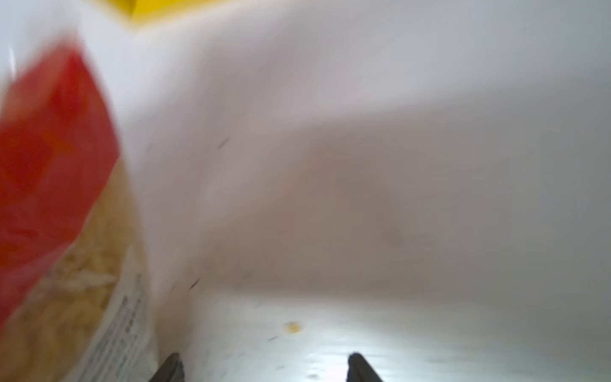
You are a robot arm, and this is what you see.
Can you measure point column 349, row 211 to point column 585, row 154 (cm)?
9.3 cm
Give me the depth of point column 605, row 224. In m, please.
0.127 m
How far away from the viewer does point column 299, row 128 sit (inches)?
6.4 in
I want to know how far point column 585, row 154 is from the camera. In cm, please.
13.0 cm
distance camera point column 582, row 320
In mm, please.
127 mm
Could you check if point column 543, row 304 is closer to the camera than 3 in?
no
